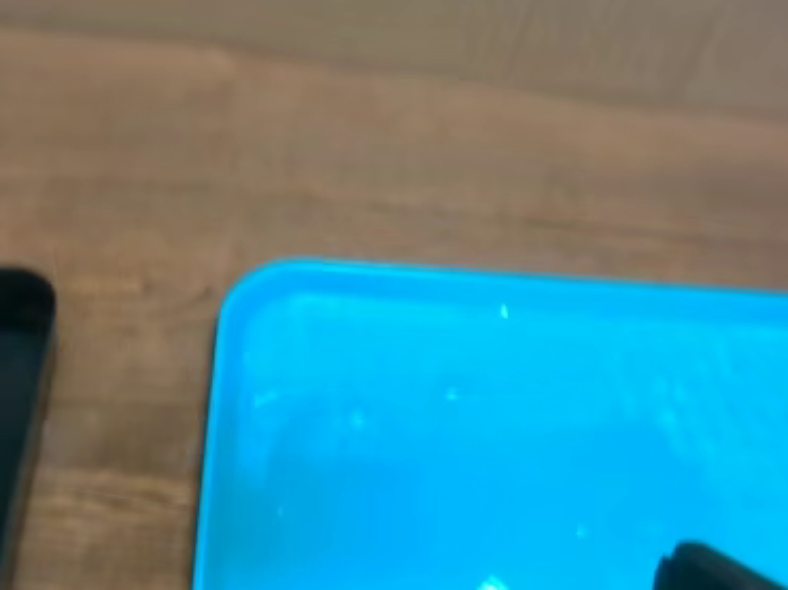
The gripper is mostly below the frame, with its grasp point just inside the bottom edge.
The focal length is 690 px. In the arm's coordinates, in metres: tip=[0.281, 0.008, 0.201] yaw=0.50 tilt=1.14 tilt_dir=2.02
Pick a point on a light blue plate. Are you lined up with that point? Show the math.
Light blue plate: at (489, 429)
Where the gripper would land if lowered vertically: below the image
Gap right in the image ≈ 0.113 m
Gap up in the image ≈ 0.153 m
Image right, in the arm's axes = (cos(yaw), sin(yaw)) = (cos(0.50), sin(0.50)) = (0.878, 0.479)
Image up, in the arm's axes = (-sin(yaw), cos(yaw)) = (-0.479, 0.878)
Move = gap right * image right + gap up * image up = 0.113 * (0.878, 0.479) + 0.153 * (-0.479, 0.878) = (0.026, 0.188) m
Goal = tip + move = (0.281, 0.008) + (0.026, 0.188) = (0.307, 0.196) m
Length of the move = sqrt(0.026^2 + 0.188^2) = 0.190 m
Lined up (within 0.02 m)? 0.190 >= 0.02, so no
